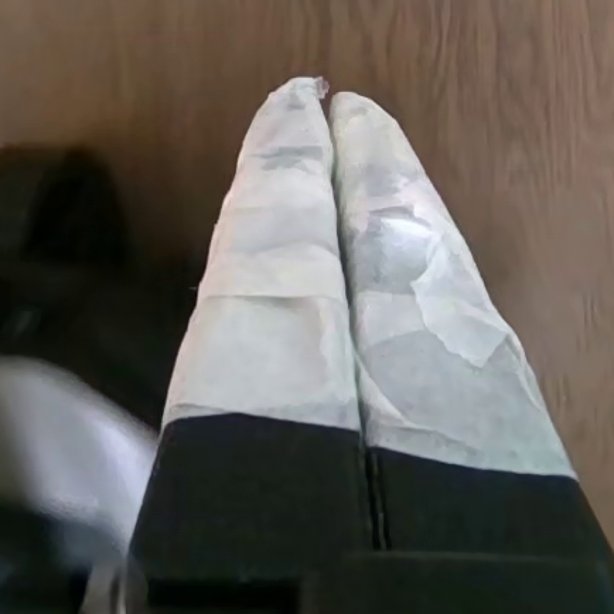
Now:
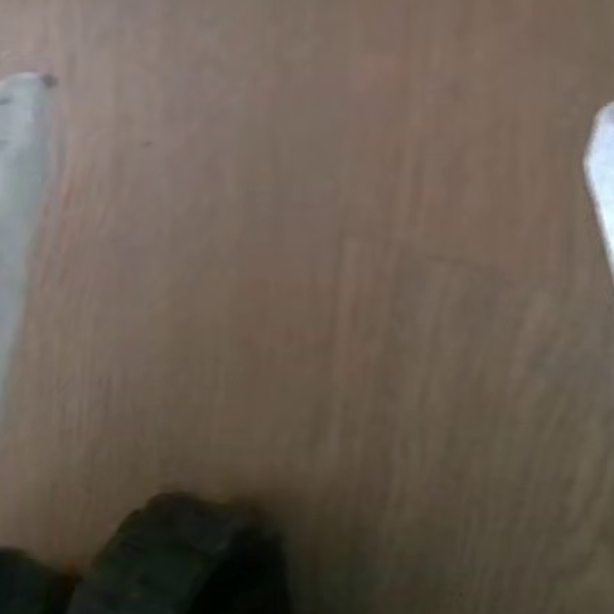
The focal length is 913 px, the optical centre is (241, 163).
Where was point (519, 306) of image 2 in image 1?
out of view
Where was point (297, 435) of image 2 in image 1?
[102, 82]
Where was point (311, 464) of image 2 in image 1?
[117, 102]
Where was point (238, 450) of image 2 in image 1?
[62, 110]
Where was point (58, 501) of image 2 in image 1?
out of view
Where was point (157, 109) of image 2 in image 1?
out of view
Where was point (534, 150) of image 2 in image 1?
out of view
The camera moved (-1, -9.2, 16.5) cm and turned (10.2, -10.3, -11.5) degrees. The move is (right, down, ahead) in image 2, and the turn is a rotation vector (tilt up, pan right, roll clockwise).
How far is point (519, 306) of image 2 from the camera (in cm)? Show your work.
In image 1: out of view, so can't triangulate
Depth ≈ 39.7 cm
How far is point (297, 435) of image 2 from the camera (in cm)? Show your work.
In image 1: (102, 82)
Lens distortion: small
With the camera's turn undone = (102, 82) rotated by (-10.2, 10.3, 11.5) degrees = (269, 235)
Disparity in y = 235 - 435 = -200 px
Pixels from centre = 235 - 163 = 72 px
Depth = (focal length × move down - pixels from centre × move ahead) / disparity = (913 × (-9.2) - 72 × 16.5) / (-200) = (-8399.6 - 1188) / (-200) = -9587.6 / (-200) = 47.9 cm
